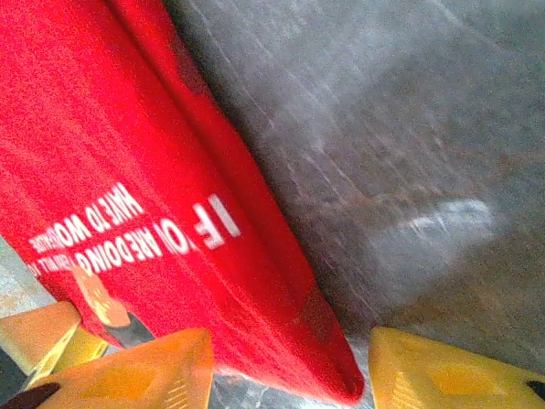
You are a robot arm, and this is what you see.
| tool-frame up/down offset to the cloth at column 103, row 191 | 3.2 cm up. |
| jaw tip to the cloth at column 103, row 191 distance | 6.9 cm. |
